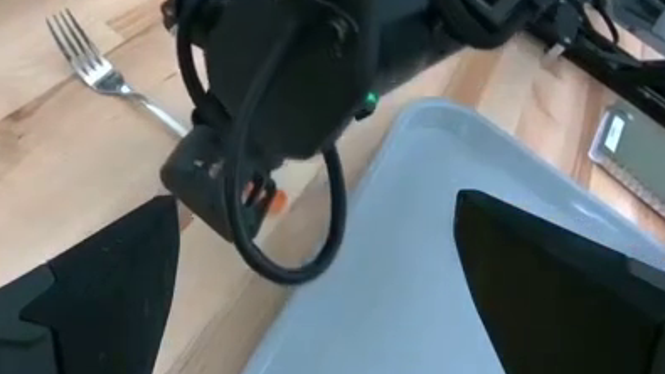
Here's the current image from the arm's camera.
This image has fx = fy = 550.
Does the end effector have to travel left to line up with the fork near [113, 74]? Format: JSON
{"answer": true}
